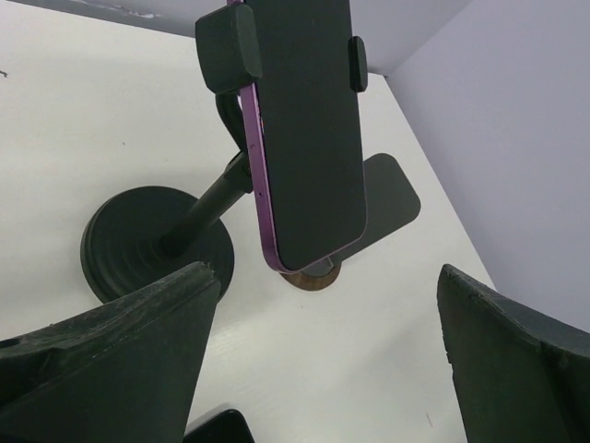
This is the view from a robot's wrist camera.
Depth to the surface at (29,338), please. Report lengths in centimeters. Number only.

8.5

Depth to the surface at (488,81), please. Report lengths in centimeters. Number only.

62.8

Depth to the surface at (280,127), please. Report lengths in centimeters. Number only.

15.2

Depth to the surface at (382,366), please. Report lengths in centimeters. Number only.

40.7

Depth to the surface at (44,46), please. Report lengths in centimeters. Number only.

34.6

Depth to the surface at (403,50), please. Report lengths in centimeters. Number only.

68.5

